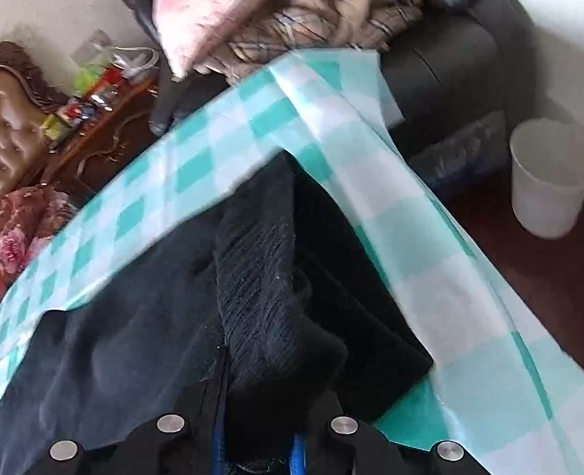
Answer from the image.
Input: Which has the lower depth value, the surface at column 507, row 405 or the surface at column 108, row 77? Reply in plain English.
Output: The surface at column 507, row 405, I think.
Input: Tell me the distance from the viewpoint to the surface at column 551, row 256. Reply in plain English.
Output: The camera is 0.711 meters from the surface at column 551, row 256.
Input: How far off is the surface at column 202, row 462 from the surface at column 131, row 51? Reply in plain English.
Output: roughly 1.357 meters
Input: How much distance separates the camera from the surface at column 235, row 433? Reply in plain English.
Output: Close to 0.089 meters.
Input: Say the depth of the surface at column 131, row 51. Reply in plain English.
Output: I'd estimate 1.049 meters.
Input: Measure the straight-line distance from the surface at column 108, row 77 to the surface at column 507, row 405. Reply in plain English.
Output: Around 1.355 meters.
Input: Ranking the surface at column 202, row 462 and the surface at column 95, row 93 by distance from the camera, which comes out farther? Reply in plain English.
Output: the surface at column 95, row 93
